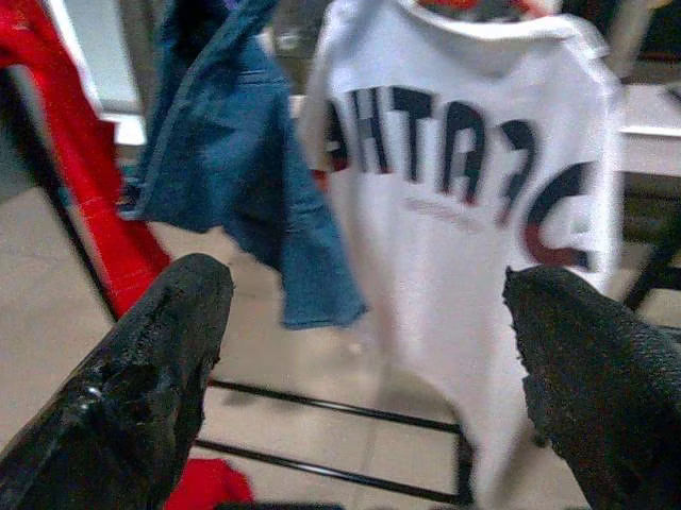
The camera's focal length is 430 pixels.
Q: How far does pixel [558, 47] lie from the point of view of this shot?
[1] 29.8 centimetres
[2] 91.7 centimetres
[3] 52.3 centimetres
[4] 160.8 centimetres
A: [1]
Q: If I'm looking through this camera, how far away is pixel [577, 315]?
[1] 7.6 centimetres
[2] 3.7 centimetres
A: [1]
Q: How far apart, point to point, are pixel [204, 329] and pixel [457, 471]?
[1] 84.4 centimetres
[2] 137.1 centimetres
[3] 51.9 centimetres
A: [1]
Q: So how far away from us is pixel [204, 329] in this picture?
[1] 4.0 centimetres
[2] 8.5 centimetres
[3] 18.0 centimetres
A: [2]
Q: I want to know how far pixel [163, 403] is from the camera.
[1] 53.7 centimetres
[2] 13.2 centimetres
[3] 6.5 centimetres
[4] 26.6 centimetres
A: [3]
